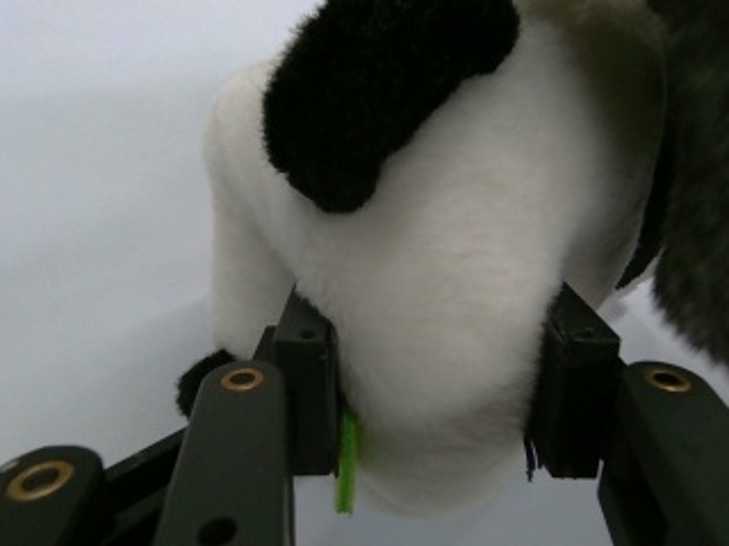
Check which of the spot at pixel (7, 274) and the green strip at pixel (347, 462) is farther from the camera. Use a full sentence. From the camera's viewpoint, the farther of the spot at pixel (7, 274) and the green strip at pixel (347, 462) is the spot at pixel (7, 274).
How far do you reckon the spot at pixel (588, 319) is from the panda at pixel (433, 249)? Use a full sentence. As the crow flies, the spot at pixel (588, 319) to the panda at pixel (433, 249) is 0.028 m.
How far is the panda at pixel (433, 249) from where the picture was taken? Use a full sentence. From the viewpoint of this photo, the panda at pixel (433, 249) is 0.080 m away.
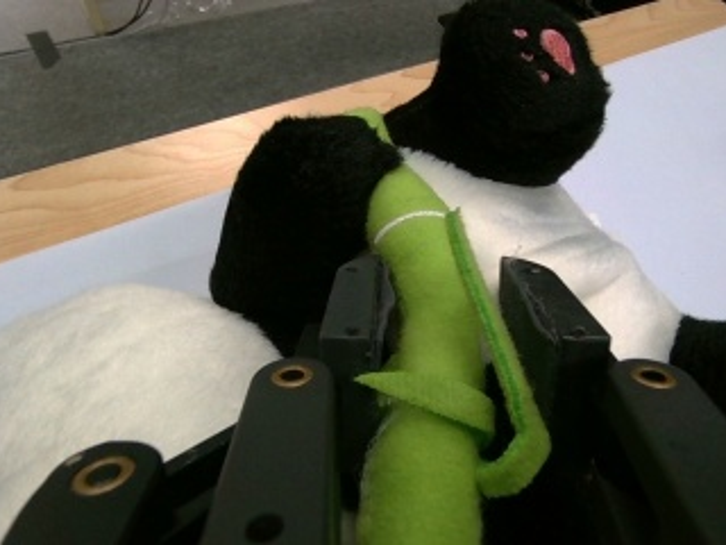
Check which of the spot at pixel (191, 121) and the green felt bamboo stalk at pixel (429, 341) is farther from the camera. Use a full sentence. From the camera's viewpoint, the farther of the spot at pixel (191, 121) and the green felt bamboo stalk at pixel (429, 341) is the spot at pixel (191, 121).
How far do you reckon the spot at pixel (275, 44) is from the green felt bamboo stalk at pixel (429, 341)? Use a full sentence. As the crow flies, the spot at pixel (275, 44) to the green felt bamboo stalk at pixel (429, 341) is 1.457 m.
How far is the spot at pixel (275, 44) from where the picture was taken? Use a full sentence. From the viewpoint of this photo, the spot at pixel (275, 44) is 1.373 m away.
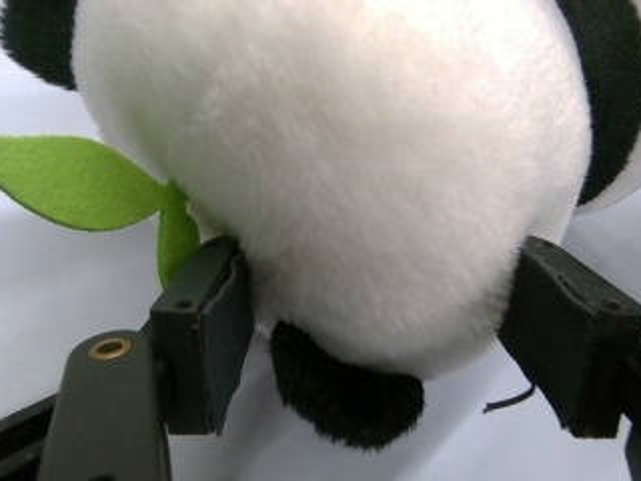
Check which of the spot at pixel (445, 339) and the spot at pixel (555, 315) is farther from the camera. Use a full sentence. From the camera's viewpoint, the farther of the spot at pixel (445, 339) and the spot at pixel (555, 315) is the spot at pixel (445, 339).
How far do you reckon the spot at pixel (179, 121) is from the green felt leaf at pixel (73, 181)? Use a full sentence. As the crow flies, the spot at pixel (179, 121) to the green felt leaf at pixel (73, 181) is 0.023 m.
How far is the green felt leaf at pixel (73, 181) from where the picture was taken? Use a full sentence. From the viewpoint of this photo, the green felt leaf at pixel (73, 181) is 0.079 m away.
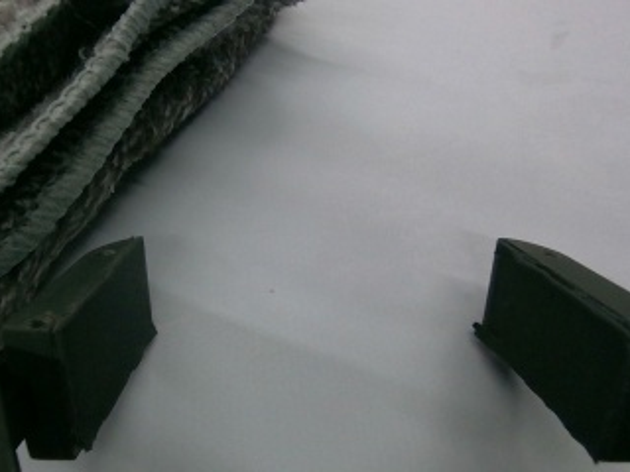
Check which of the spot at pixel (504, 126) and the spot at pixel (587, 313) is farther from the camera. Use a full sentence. From the camera's viewpoint, the farther of the spot at pixel (504, 126) and the spot at pixel (587, 313) is the spot at pixel (504, 126).
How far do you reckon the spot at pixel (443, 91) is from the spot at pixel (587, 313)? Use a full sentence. As the crow flies, the spot at pixel (443, 91) to the spot at pixel (587, 313) is 0.094 m.
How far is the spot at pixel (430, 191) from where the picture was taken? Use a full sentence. From the viewpoint of this photo, the spot at pixel (430, 191) is 0.122 m away.
